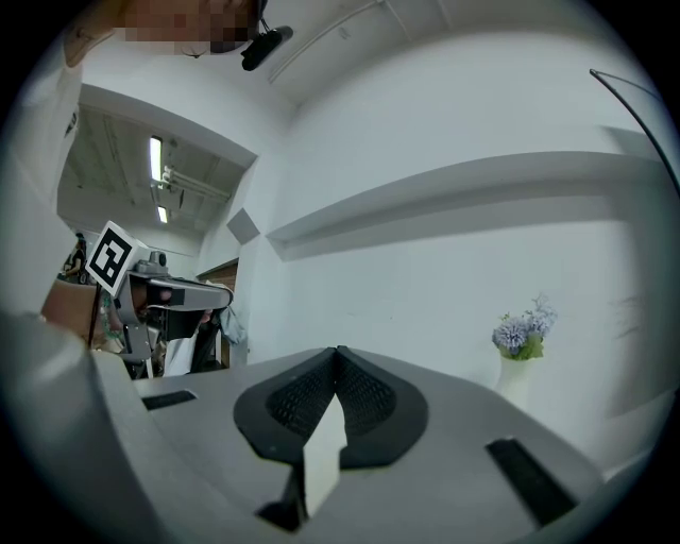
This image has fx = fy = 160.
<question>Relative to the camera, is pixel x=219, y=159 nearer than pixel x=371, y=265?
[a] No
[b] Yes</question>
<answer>[a]</answer>
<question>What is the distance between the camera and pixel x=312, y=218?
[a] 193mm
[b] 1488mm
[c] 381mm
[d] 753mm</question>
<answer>[d]</answer>
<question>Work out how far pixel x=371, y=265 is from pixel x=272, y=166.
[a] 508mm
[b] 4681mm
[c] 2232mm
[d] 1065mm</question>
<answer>[d]</answer>
